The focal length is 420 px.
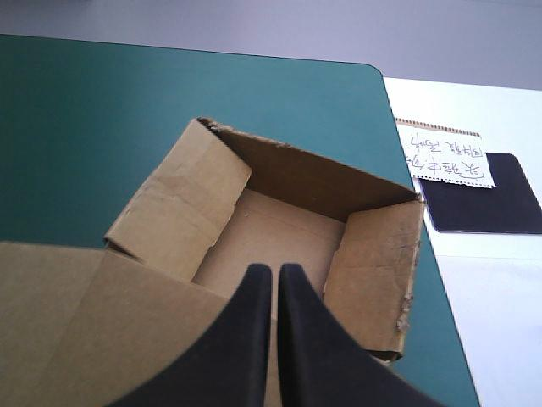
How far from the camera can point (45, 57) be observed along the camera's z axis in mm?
616

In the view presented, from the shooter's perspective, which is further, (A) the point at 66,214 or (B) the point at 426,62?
(B) the point at 426,62

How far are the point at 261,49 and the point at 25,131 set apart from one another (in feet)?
1.343

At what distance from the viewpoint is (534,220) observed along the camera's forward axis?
597 millimetres

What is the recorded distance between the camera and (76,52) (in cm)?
62.9

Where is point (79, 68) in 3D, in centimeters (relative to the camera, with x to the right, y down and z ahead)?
(-27.6, -16.7, 61.1)

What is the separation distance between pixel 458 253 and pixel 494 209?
105 millimetres

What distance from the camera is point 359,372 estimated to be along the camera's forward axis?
2.71 inches

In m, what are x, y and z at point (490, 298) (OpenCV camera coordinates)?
(0.271, 0.141, 0.518)

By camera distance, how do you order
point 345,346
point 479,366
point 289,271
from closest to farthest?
point 345,346 → point 289,271 → point 479,366

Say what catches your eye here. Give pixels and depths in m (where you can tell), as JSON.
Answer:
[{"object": "tray", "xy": [279, 225], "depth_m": 0.496}, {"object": "written notepad", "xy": [447, 158]}]

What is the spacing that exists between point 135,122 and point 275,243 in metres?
0.255

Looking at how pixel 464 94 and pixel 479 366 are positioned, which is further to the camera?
pixel 464 94

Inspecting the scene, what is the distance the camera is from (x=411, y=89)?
0.734 m

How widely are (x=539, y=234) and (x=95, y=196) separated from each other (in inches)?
23.08

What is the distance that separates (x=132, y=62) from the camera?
0.631m

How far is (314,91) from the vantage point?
642mm

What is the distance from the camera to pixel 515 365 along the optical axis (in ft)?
1.552
